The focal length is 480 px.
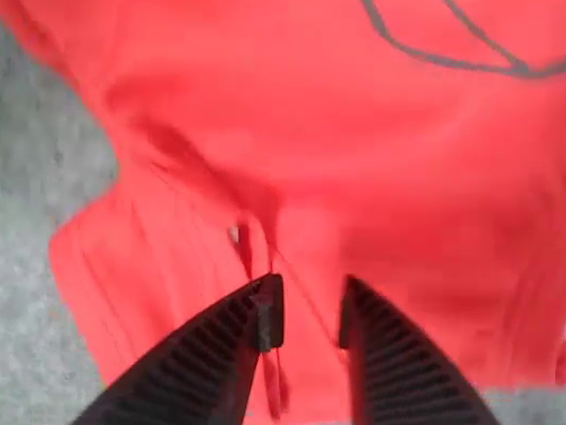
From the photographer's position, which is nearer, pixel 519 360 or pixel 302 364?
pixel 519 360

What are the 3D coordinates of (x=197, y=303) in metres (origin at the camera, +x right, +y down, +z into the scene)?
(-0.033, 0.035, 0.189)

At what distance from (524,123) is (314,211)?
75 millimetres

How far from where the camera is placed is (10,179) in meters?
0.175

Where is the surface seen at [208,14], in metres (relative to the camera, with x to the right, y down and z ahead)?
(-0.022, -0.060, 0.149)

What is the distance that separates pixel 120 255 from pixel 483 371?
0.141m

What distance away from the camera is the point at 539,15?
14.1 centimetres

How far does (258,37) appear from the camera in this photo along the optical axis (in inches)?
5.91

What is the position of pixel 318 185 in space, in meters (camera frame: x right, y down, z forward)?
(0.012, -0.009, 0.165)

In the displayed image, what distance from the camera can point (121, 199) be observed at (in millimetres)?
175

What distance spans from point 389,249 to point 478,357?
0.053 meters

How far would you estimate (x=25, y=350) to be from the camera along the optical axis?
0.202m

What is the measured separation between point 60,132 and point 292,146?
0.078 m

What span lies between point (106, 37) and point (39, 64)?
25 millimetres

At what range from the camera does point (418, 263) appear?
17.1cm

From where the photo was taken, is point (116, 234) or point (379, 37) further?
point (116, 234)

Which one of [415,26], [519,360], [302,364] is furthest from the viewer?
[302,364]

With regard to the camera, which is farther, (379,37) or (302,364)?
(302,364)

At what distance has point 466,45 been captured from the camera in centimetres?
14.7

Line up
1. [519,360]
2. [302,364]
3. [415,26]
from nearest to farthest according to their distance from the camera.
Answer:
[415,26] < [519,360] < [302,364]

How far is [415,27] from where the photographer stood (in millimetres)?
146

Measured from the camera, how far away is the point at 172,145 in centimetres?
16.4

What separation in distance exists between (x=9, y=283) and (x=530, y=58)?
0.653 ft
